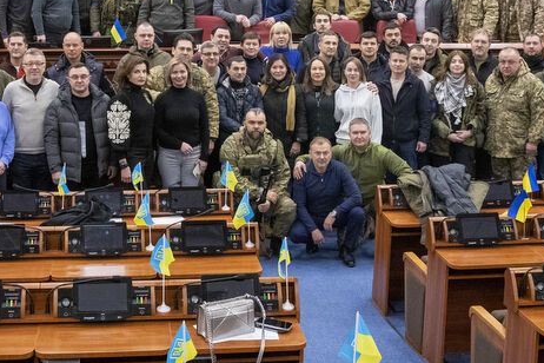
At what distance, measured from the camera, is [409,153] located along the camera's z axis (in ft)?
25.1

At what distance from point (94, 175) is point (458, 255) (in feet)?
9.81

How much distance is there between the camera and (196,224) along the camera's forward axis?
5162mm

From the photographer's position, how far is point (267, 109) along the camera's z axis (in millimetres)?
7279

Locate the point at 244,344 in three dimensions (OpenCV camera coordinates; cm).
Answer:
(-13, 73, 396)

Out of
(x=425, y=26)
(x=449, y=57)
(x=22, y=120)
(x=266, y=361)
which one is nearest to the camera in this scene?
(x=266, y=361)

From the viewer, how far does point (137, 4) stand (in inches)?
346

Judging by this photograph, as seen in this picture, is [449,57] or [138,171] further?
[449,57]

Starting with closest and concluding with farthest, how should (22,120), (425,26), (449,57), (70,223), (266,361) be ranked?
(266,361) → (70,223) → (22,120) → (449,57) → (425,26)

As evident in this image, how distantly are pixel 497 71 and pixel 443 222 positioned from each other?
2.36m

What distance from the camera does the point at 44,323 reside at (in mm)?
4172

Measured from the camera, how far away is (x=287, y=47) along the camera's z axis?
758 centimetres

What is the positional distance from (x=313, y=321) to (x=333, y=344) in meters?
0.38

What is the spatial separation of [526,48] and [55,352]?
17.8 feet

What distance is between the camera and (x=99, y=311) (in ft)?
13.8

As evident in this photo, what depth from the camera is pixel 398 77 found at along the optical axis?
745 cm

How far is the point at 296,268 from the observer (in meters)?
7.11

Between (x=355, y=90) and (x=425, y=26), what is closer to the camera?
(x=355, y=90)

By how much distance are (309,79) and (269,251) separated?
1.52 metres

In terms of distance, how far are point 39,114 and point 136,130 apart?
77 centimetres

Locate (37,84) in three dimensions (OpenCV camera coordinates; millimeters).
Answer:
(-1821, -749, 6442)

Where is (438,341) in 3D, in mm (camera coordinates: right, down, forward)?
(1021, 976, 5508)
